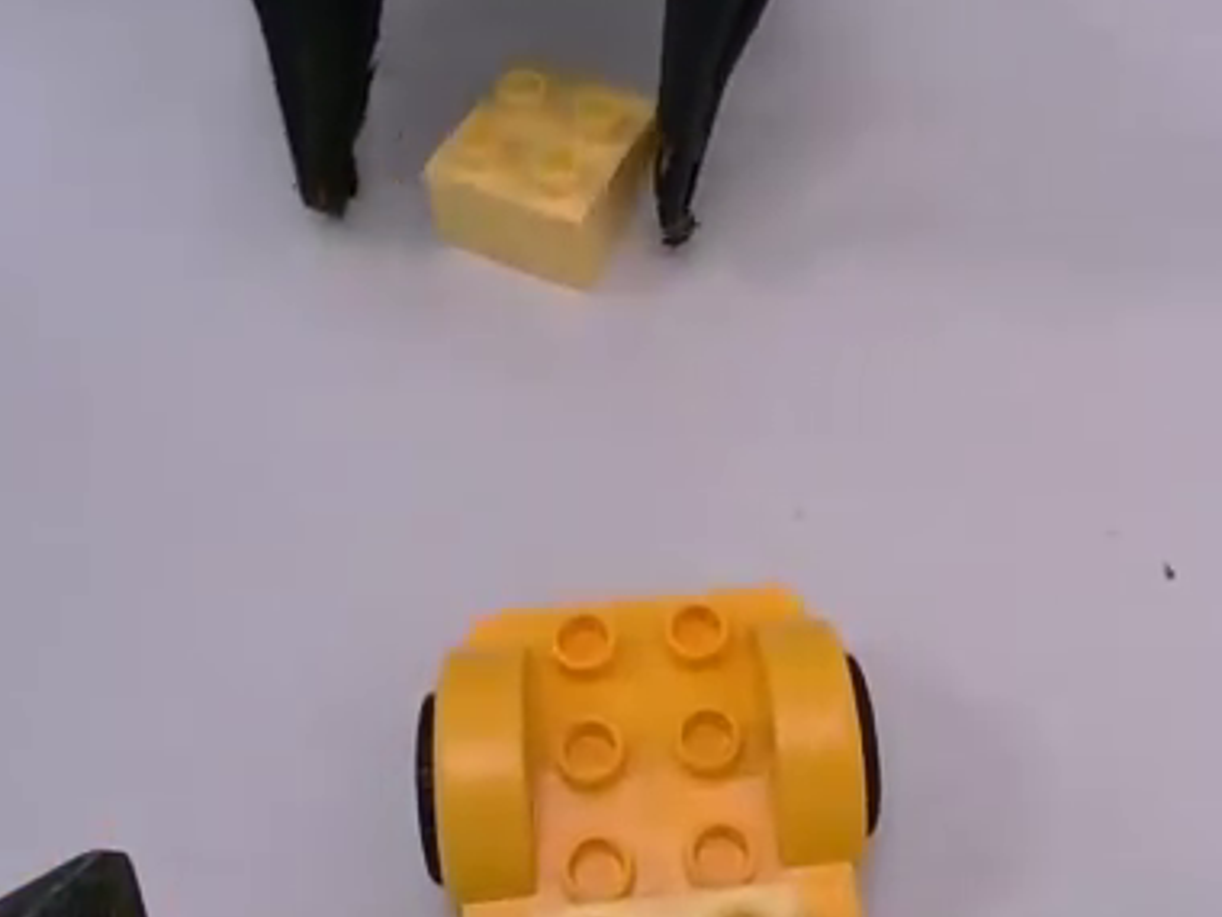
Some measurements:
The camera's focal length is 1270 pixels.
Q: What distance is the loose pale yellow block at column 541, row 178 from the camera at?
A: 23.1 centimeters
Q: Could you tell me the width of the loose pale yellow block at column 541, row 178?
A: 3.6 centimeters
